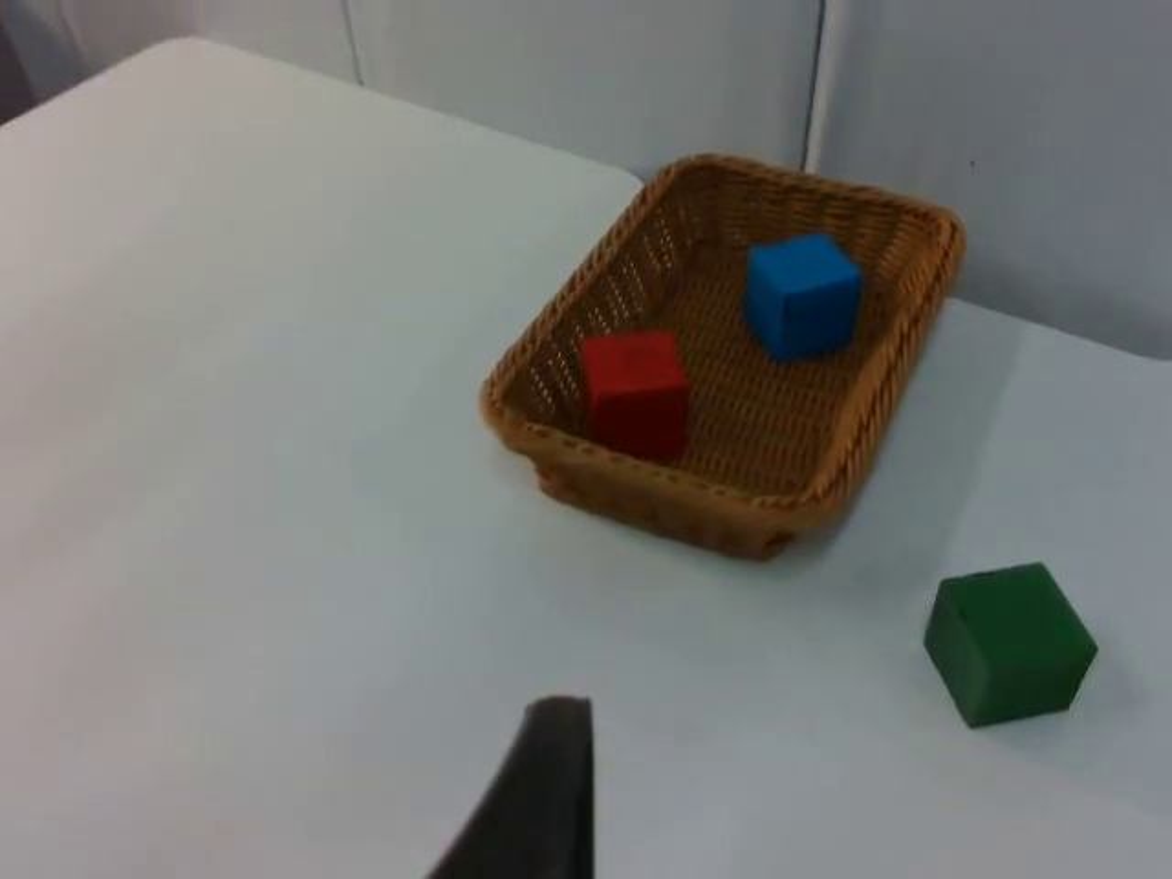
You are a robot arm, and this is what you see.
- estimated width of the green cube at column 1011, row 649: 0.068 m
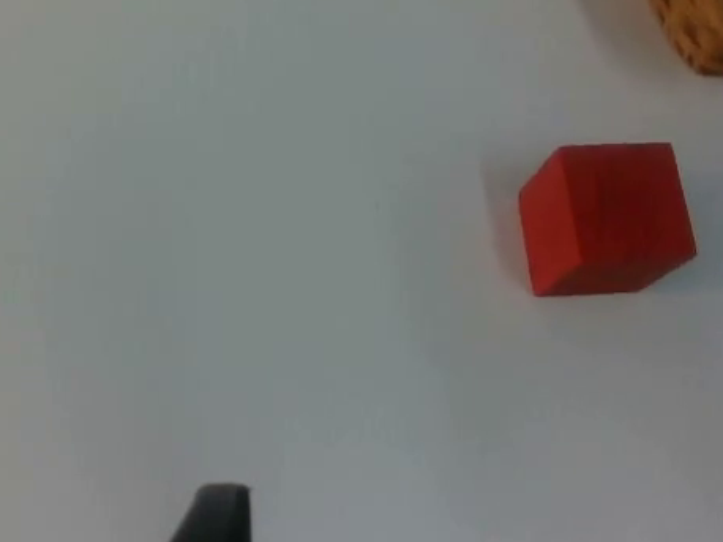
- estimated width of the red cube: 0.066 m
